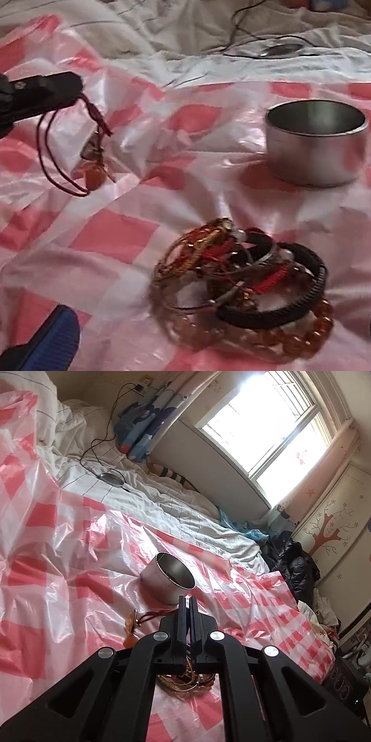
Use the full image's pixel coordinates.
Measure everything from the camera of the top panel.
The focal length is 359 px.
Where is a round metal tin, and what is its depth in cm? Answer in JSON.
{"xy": [315, 148], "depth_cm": 28.8}
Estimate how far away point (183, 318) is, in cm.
20.3
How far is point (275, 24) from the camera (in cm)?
84.4
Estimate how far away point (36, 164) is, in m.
0.39
